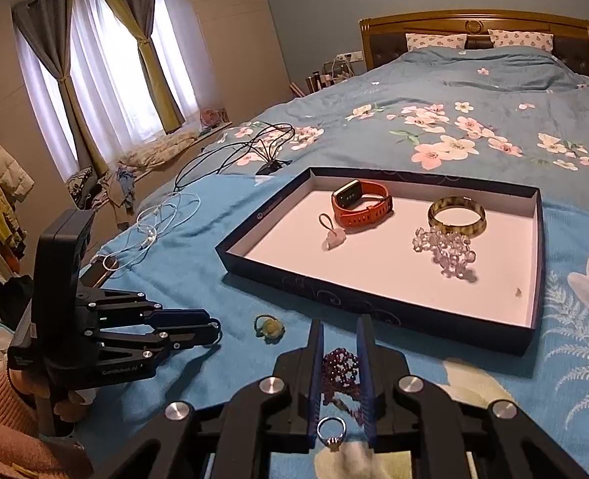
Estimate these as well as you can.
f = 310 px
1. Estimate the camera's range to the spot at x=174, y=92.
242.3 centimetres
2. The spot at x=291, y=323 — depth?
24.9 centimetres
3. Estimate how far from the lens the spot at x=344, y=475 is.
13.8 centimetres
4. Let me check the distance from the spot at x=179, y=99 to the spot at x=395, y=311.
287.6 centimetres
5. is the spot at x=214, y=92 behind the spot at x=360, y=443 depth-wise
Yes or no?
Yes
